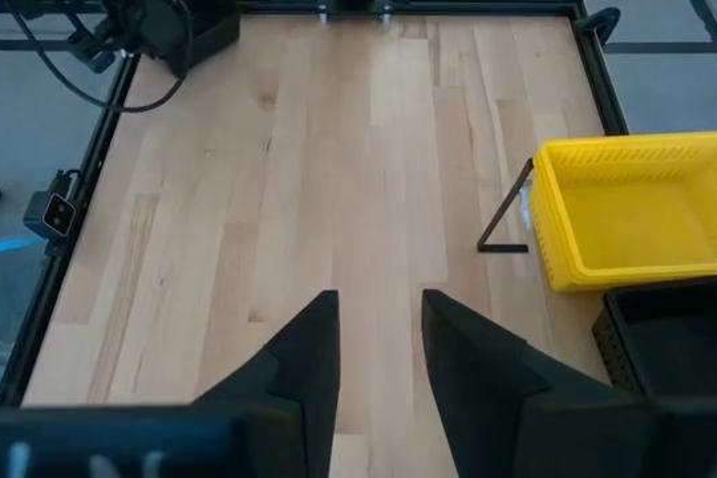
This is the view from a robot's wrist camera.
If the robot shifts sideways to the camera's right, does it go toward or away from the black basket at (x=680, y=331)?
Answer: toward
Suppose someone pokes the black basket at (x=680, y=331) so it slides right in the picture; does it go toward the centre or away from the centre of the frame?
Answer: away from the centre
